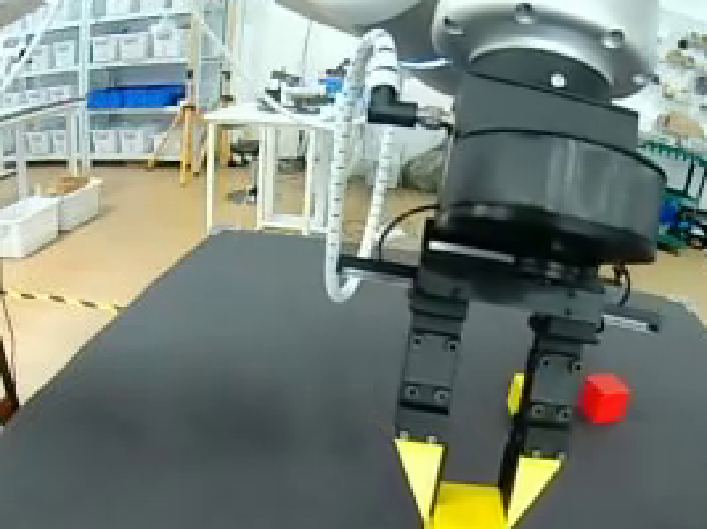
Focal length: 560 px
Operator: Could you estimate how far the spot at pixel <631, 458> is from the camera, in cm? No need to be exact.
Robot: 38
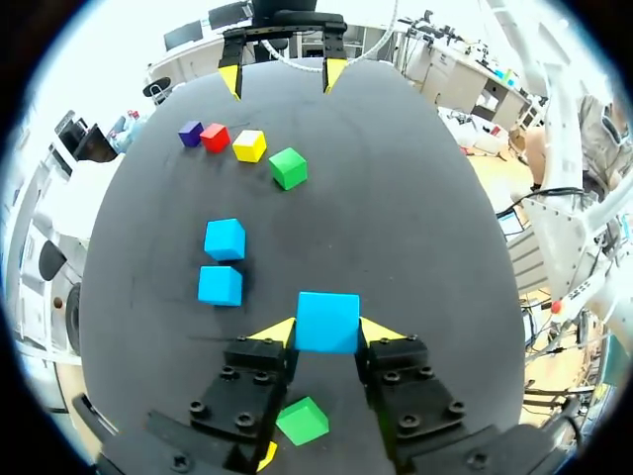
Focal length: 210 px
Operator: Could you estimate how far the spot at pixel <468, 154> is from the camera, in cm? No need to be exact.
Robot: 141
